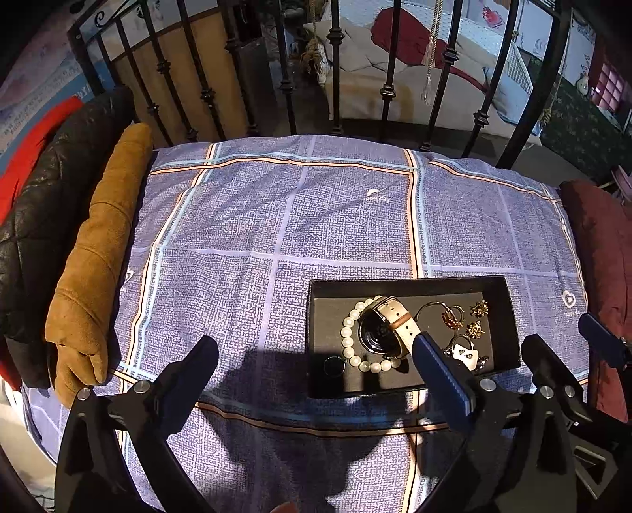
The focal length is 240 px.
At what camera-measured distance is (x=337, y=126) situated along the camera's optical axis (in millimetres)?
520

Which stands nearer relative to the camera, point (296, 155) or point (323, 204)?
point (323, 204)

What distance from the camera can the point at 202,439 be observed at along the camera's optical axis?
0.161 meters

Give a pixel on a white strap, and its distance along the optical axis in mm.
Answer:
(405, 326), 160 mm

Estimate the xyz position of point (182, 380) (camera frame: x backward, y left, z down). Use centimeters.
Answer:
(-7.3, 5.0, 4.3)

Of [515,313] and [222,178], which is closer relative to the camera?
[515,313]

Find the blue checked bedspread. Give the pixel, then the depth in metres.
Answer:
(277, 220), 0.270 metres

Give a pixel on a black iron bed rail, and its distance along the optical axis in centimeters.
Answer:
[336, 66], 37.6 centimeters

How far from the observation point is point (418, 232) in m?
0.262

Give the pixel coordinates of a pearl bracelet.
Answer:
(350, 339)

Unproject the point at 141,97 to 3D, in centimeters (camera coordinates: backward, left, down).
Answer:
(-46.3, 54.0, -52.2)

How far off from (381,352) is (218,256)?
19.3 cm

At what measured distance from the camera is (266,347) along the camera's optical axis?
0.206m

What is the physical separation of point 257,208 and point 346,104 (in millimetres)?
811

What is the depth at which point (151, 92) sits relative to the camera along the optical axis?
45.0 cm

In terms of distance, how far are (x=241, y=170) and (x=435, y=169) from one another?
0.266 meters

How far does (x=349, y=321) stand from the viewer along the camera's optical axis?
214 mm

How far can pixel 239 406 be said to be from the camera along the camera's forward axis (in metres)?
0.179

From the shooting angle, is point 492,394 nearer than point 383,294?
Yes

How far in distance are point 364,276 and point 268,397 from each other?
148 millimetres

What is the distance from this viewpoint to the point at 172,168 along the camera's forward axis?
1.083 feet

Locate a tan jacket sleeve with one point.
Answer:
(95, 256)

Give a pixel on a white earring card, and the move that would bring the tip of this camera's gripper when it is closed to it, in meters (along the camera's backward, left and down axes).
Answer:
(464, 352), offset (-0.064, -0.146, 0.051)
